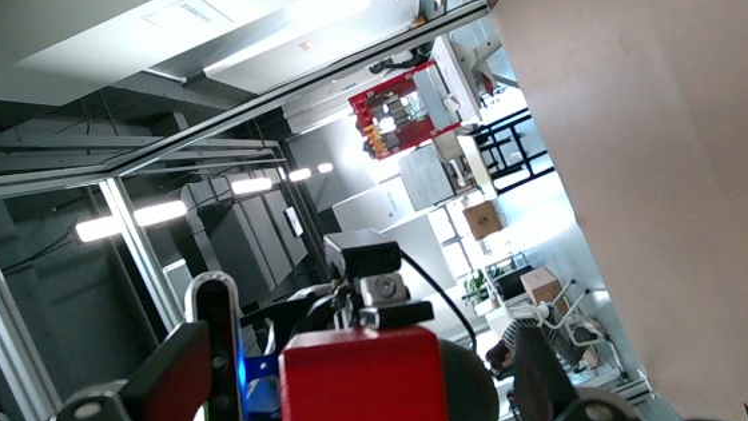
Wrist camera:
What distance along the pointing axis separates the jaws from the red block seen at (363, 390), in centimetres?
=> 3.4 cm
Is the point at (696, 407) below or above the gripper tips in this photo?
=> Below
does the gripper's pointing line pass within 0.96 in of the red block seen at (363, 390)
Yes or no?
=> No
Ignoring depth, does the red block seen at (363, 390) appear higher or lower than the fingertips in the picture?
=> Lower
